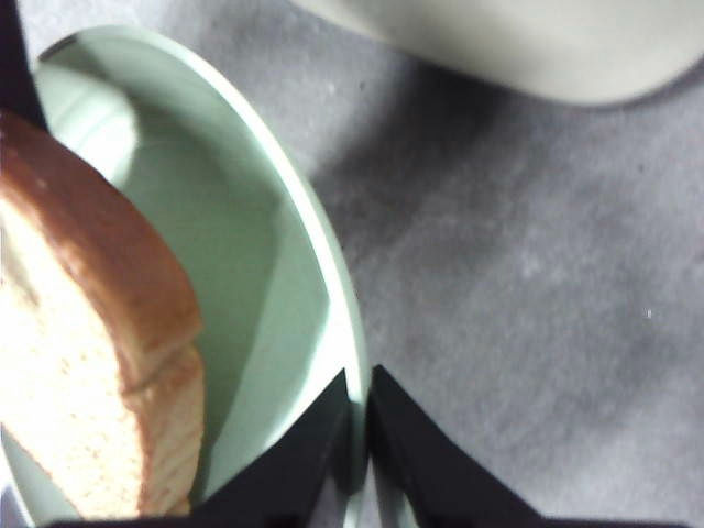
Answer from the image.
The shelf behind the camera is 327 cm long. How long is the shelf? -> The shelf is 327 cm long.
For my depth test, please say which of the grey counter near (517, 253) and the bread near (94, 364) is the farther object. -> the grey counter
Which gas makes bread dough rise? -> Carbon dioxide
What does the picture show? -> A close-up of a piece of bread on a pale green plate, with dark gripper fingers at the plate's rim.
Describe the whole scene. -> A pale green dish holding a piece of bread with a brown crust sits on a speckled grey surface. Dark gripper fingers reach in from the bottom around the dish's rim. Part of another pale, rounded object is visible at the top right.
